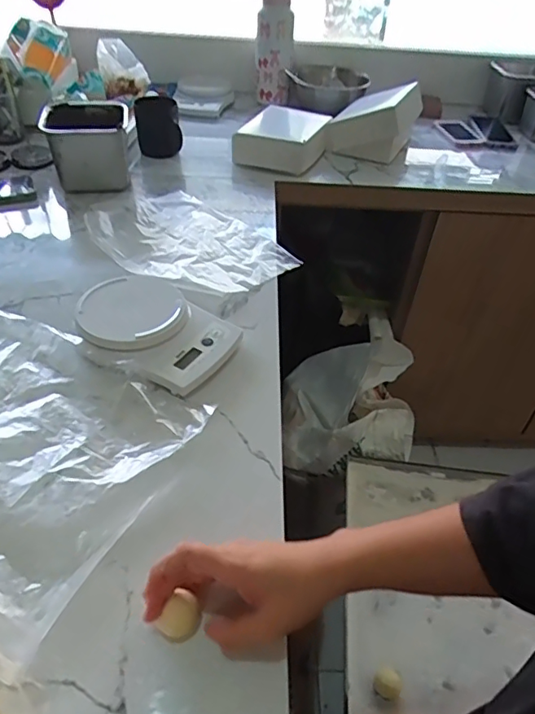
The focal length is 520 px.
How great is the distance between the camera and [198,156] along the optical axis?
1190 millimetres

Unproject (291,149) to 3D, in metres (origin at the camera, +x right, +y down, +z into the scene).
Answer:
(0.045, -0.379, 0.957)

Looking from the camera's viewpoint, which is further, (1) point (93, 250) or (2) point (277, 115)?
(2) point (277, 115)

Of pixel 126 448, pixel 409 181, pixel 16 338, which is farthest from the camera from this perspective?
pixel 409 181

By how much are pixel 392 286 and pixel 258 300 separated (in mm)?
726

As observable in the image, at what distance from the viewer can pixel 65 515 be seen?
44.2 cm

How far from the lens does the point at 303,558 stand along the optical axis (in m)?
0.377

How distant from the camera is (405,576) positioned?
370 mm

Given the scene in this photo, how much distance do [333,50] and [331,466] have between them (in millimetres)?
1083

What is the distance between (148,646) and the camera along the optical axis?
38.2 centimetres

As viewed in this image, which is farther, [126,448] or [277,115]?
[277,115]

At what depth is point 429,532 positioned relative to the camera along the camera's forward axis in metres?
0.367

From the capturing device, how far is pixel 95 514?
446mm

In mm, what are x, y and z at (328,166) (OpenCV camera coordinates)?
(121, -377, 1036)

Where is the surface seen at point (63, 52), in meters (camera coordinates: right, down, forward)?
(-0.409, -0.609, 1.062)

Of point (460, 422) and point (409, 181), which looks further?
point (460, 422)

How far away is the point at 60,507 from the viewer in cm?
44.8

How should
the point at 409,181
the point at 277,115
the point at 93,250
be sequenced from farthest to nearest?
1. the point at 277,115
2. the point at 409,181
3. the point at 93,250

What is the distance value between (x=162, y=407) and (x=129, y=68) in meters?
0.866

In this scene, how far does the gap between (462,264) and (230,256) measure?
0.635m

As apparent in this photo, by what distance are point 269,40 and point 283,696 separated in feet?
4.061

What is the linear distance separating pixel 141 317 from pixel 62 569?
0.954 feet

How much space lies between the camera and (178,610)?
15.07 inches
